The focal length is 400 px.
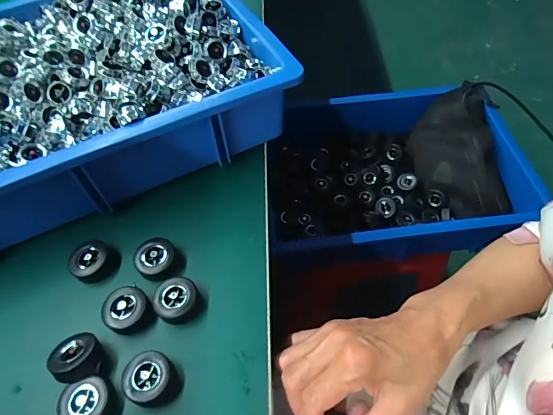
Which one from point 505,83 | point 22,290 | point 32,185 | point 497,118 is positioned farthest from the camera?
point 505,83

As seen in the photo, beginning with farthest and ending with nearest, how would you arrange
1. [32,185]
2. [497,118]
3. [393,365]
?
[497,118] > [32,185] > [393,365]

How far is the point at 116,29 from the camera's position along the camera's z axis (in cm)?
41.4

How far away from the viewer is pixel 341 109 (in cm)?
74.4

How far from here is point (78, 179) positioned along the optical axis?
1.149ft

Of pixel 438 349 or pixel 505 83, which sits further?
pixel 505 83

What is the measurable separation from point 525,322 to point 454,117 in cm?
42.1

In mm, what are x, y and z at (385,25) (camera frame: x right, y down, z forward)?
(452, -751, 1664)

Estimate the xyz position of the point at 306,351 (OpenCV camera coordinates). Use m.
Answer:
(0.025, 0.117, 0.326)

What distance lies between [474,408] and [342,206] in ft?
1.27

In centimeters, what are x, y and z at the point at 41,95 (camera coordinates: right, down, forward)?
(-22.4, -10.6, 38.4)

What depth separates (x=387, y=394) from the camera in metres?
0.30

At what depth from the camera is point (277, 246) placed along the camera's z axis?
57.1 centimetres

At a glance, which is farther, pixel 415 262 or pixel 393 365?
pixel 415 262

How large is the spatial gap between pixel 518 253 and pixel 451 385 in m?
0.14

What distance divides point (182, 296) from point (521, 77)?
68.01 inches

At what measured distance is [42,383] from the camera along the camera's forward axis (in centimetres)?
31.7

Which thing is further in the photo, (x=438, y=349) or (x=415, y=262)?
(x=415, y=262)

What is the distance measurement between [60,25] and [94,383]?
364 mm

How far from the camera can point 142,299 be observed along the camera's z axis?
0.34m

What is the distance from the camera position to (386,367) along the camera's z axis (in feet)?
0.96

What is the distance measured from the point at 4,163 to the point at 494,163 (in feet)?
2.20

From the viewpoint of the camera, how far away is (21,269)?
14.90 inches
